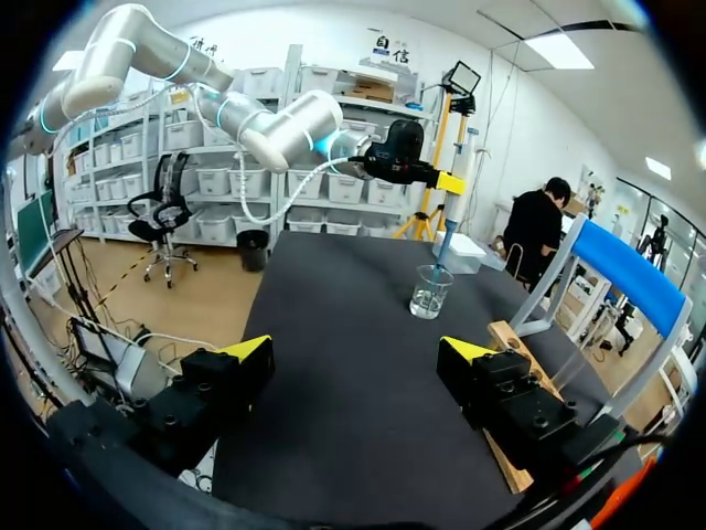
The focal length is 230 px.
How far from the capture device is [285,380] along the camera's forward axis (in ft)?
0.85

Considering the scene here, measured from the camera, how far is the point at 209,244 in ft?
5.91

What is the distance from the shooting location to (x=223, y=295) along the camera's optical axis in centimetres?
143.6

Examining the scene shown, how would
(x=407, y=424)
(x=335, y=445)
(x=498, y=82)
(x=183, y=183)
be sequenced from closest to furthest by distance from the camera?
(x=335, y=445)
(x=407, y=424)
(x=183, y=183)
(x=498, y=82)

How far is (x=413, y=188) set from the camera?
2171mm

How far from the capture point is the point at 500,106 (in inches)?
75.31

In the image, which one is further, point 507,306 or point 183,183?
point 183,183

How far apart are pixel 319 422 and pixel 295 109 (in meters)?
0.47

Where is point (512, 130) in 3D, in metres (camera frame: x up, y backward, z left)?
(1.557, -2.060, -1.892)

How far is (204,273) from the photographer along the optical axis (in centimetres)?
159.4

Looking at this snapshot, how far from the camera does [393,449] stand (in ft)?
0.63

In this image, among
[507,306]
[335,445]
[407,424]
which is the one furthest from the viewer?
[507,306]

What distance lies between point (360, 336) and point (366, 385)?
9.2 cm

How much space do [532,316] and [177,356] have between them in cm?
154.3

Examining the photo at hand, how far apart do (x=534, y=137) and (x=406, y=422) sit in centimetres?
346.2

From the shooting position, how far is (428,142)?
1749 millimetres

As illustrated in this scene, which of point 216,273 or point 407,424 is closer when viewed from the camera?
point 407,424

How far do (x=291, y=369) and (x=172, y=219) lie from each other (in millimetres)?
1661

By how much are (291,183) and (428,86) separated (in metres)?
1.68

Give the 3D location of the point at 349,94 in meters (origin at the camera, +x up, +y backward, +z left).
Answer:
(1.230, -1.436, 0.064)

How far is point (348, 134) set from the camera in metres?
0.41

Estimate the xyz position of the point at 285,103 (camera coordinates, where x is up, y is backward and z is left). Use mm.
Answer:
(1133, -1370, 530)

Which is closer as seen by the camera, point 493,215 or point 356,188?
point 356,188
